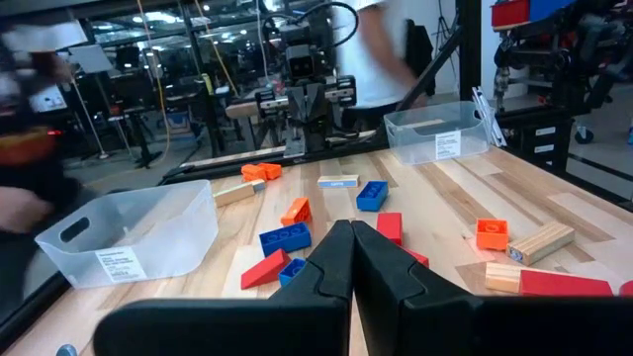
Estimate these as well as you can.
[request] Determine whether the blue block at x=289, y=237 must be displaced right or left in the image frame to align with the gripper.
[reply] Right.
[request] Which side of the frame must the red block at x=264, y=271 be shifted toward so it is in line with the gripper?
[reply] Right.
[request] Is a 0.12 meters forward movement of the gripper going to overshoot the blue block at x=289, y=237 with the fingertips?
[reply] No.
